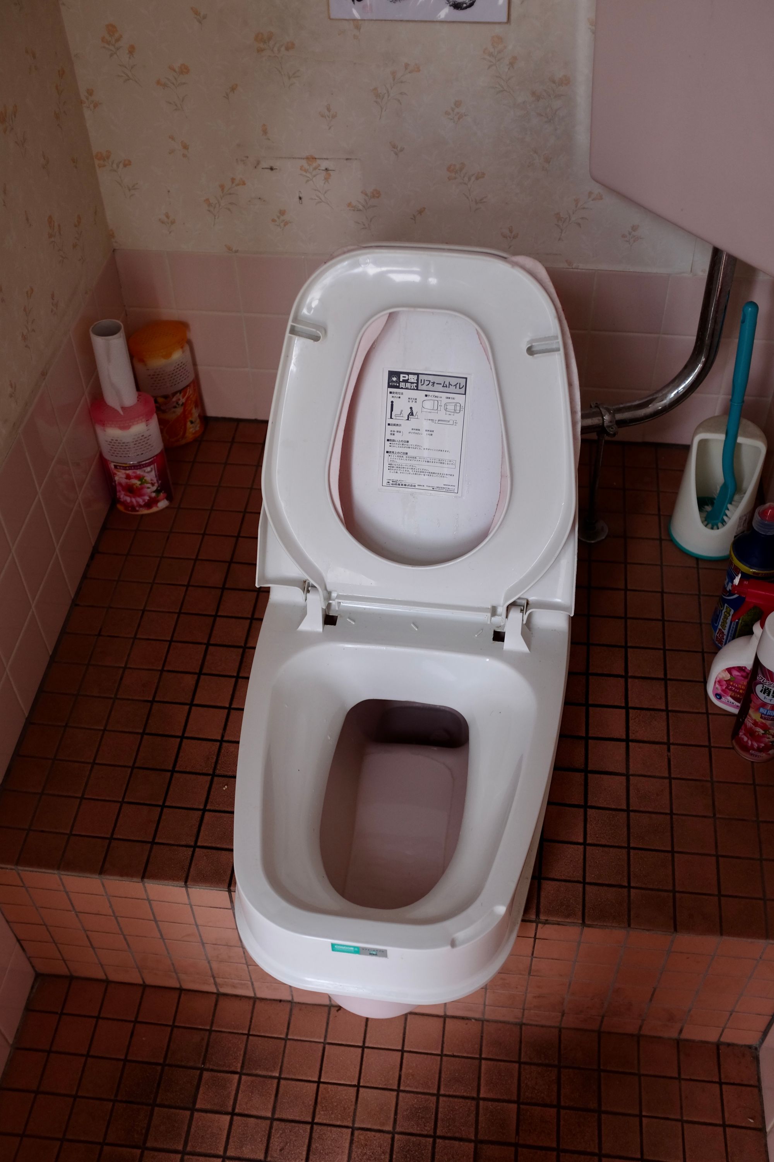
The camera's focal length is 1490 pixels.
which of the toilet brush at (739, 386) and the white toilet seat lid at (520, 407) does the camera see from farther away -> It's the toilet brush.
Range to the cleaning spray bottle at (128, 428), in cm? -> It's roughly 193.6 cm from the lens.
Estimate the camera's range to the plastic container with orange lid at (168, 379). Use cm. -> Approximately 203.9 cm.
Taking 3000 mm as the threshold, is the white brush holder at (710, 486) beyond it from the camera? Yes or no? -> No.
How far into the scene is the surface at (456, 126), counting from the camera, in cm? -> 182.9 cm from the camera.
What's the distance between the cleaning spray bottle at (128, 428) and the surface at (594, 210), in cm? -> That's roughly 65.7 cm.
